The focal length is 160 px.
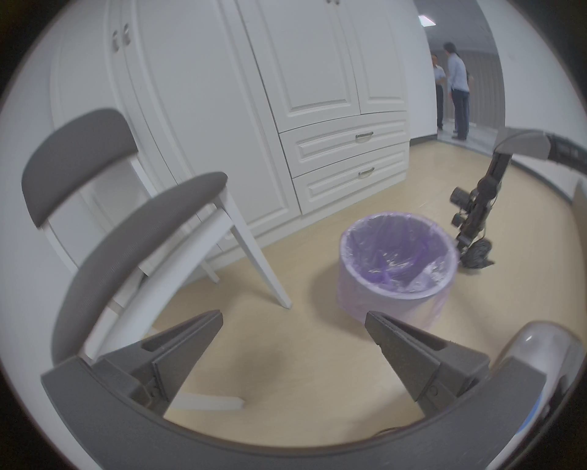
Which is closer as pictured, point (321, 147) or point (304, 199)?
point (321, 147)

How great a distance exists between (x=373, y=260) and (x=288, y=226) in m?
0.453

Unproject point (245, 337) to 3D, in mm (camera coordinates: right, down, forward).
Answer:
(-151, 325, 445)

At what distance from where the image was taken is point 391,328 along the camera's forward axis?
0.208ft

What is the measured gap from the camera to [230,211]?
26.9 centimetres

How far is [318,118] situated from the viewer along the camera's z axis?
1.707 ft

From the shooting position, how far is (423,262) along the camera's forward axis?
0.947 ft

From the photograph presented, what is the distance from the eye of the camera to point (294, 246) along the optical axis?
0.710 m

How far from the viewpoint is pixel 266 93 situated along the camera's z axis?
16.43 inches

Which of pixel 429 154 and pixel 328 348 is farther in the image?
pixel 429 154

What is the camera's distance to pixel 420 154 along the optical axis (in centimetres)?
120.5

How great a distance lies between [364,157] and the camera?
2.257 ft

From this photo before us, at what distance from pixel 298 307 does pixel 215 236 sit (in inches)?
14.34

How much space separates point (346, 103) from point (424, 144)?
1795 mm

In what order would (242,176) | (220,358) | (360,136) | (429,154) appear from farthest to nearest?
(429,154), (360,136), (242,176), (220,358)

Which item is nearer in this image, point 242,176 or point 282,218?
point 242,176

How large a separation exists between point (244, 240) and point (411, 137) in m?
2.160

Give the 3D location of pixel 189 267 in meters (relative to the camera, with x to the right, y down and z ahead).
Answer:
(-0.149, 0.045, 0.201)

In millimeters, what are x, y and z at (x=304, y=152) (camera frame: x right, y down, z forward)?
(45, -326, 579)

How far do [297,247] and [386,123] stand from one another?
0.773 m

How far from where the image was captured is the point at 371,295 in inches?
9.04

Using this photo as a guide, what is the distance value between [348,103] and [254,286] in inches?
33.29

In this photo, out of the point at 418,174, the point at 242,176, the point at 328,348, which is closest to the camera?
the point at 328,348
